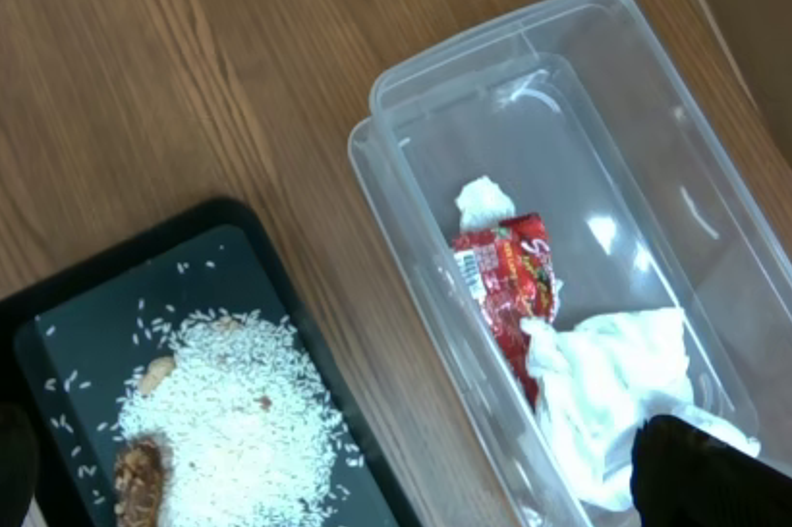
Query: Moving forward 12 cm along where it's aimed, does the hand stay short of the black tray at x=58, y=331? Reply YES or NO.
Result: YES
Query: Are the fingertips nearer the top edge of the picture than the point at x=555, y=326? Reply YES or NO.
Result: NO.
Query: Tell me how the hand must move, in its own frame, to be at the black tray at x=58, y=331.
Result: The hand-frame displacement from the fingertips to the black tray at x=58, y=331 is 18.1 cm to the left, 17.0 cm down and 25.9 cm forward.
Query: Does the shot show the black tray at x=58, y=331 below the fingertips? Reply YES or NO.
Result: NO.
